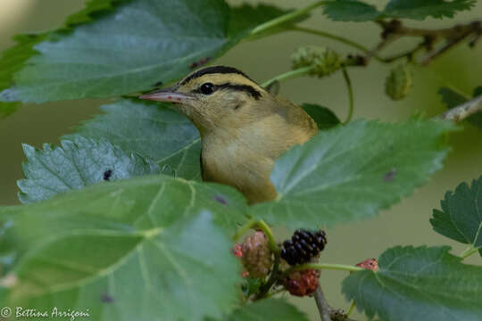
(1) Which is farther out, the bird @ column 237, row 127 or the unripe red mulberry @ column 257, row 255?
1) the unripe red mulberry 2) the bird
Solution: 2
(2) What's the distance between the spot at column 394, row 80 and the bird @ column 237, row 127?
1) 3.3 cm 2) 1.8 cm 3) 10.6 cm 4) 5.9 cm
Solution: 4
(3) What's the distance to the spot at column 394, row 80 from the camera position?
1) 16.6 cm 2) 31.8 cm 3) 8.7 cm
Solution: 2
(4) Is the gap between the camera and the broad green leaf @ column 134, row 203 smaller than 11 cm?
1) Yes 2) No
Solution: 2
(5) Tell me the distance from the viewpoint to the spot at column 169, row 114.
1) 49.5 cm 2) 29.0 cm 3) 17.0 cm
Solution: 2
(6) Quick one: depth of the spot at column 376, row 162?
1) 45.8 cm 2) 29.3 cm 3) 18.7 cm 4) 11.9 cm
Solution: 3
